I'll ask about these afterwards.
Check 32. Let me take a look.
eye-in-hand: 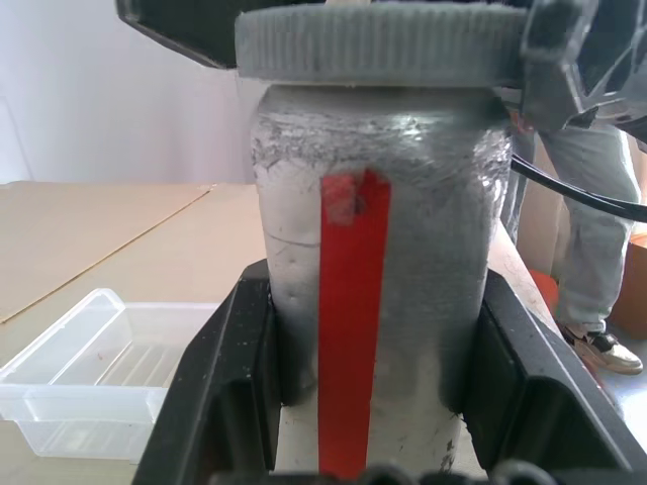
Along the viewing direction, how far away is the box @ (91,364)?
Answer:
227 mm
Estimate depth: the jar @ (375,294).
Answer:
62 mm
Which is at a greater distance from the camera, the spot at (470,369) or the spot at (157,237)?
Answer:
the spot at (157,237)
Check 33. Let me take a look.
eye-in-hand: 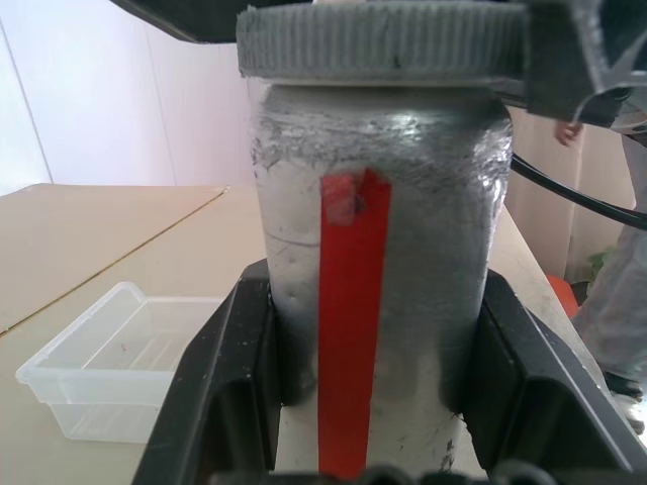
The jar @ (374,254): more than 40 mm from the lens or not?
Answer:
yes
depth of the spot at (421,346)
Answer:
66 mm
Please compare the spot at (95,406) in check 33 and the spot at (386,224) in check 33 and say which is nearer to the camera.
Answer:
the spot at (386,224) in check 33
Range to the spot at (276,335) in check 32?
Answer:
75 mm
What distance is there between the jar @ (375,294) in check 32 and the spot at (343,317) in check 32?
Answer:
7 mm
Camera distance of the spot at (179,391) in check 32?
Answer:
59 mm
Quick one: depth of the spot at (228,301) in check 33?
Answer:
74 mm
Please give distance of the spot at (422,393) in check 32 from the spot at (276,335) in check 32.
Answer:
29 mm
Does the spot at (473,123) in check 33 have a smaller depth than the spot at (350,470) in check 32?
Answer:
yes
